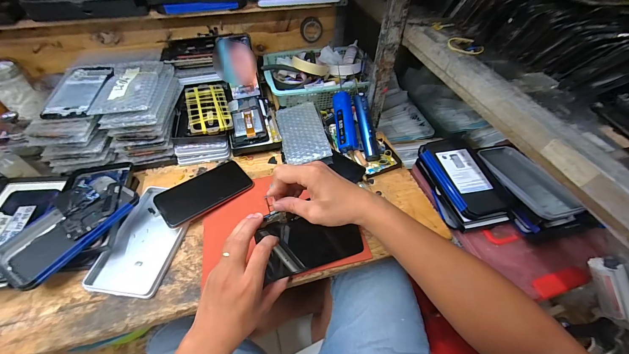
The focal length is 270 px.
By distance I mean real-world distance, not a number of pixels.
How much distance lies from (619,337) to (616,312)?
35 mm

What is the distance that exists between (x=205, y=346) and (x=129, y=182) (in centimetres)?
32.0

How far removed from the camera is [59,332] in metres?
0.344

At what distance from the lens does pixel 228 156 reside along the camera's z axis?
0.544m

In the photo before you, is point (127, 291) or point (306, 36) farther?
point (306, 36)

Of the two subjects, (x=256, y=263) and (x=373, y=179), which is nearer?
(x=256, y=263)

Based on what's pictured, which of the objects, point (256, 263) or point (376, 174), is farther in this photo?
point (376, 174)

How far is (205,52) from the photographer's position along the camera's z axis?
0.585 meters

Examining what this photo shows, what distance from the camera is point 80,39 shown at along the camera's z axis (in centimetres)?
54.7

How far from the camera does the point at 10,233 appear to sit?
0.390m

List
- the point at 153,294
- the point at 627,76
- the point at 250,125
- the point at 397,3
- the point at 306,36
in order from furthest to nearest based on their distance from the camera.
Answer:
the point at 306,36
the point at 250,125
the point at 397,3
the point at 153,294
the point at 627,76

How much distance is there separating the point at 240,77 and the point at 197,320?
19.37 inches

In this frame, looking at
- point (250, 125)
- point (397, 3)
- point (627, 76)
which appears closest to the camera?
point (627, 76)

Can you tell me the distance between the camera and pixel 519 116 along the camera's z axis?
0.297 m

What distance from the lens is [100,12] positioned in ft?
1.539

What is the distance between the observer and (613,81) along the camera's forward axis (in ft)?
0.874

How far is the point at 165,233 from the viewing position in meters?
0.427

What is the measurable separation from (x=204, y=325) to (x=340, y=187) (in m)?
0.229

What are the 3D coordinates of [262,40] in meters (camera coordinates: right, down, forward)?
(-0.126, -0.332, 0.651)

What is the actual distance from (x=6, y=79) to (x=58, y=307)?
46.8cm

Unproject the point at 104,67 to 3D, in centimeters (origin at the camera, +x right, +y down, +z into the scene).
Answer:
(-41.1, -21.4, 52.5)

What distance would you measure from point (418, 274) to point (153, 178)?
48.8 centimetres

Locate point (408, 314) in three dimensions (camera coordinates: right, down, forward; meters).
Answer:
(0.165, 0.241, 0.469)
